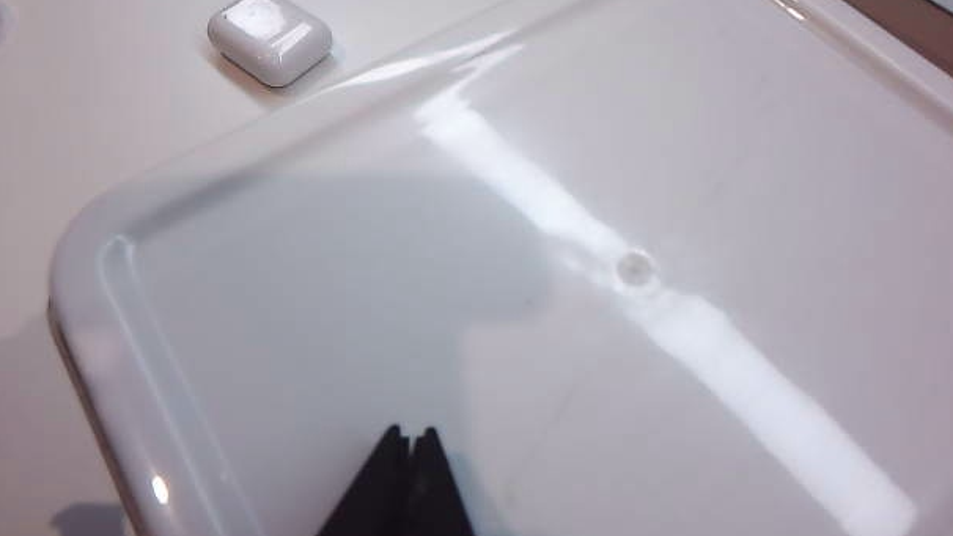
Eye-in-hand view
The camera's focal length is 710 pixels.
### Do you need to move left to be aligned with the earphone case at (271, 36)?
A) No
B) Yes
B

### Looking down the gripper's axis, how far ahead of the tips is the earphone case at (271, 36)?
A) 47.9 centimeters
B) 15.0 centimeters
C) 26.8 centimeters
C

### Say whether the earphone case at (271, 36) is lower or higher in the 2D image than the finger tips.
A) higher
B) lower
A

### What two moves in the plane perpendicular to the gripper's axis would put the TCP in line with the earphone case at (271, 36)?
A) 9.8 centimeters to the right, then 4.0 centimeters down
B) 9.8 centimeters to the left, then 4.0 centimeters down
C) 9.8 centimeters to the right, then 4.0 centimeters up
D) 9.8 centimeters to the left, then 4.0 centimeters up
B

